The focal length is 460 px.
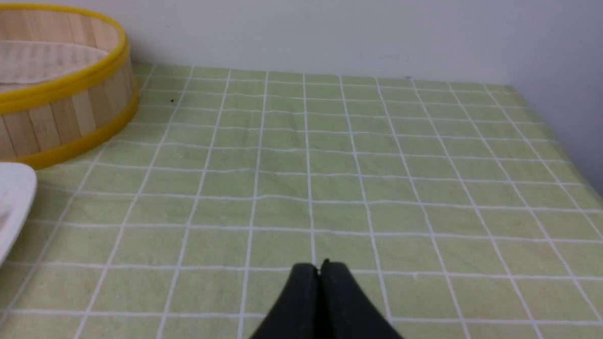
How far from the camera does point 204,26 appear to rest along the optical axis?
1.903 ft

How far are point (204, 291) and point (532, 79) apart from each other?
53.0cm

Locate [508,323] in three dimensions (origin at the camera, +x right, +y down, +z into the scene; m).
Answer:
(0.133, 0.099, 0.294)

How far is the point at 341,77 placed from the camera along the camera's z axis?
0.62m

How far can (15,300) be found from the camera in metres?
0.29

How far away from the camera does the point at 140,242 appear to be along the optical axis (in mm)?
339

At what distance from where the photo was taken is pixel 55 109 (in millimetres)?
380

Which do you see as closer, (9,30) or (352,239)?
(352,239)

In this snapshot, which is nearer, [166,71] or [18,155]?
[18,155]

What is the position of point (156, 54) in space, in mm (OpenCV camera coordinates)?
(-188, -150, 604)

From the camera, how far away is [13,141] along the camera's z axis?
0.38 meters

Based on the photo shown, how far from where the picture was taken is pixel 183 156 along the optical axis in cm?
43.6

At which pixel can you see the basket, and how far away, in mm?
(56,119), 387 mm

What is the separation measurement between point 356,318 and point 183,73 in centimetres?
56.1

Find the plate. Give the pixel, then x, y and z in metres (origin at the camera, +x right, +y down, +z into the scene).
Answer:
(5, 189), at (-0.222, 0.015, 0.347)

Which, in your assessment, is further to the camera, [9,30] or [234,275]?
[9,30]

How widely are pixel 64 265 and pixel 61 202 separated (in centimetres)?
7.4

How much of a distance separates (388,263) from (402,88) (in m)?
0.33

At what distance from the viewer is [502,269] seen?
0.34 metres
